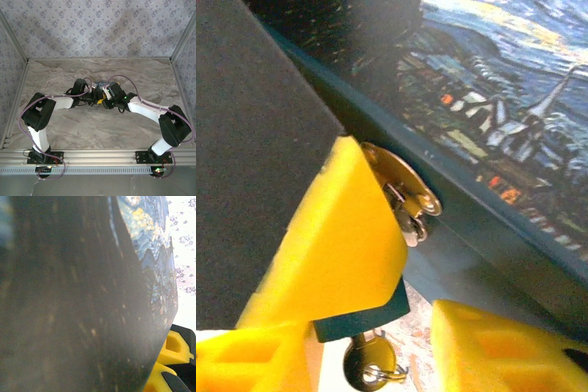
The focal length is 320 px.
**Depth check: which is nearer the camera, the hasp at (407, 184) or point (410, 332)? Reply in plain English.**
The nearer one is the hasp at (407, 184).

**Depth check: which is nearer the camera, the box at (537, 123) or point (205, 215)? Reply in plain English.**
The nearer one is point (205, 215).

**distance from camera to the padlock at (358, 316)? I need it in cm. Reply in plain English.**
Maybe 7.5 cm.

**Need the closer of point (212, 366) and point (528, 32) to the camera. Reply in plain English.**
Point (212, 366) is nearer the lens.

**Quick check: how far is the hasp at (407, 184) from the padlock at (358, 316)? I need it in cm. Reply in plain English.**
Approximately 3.4 cm.

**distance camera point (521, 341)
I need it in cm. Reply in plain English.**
Point (521, 341) sits about 7.1 cm away.

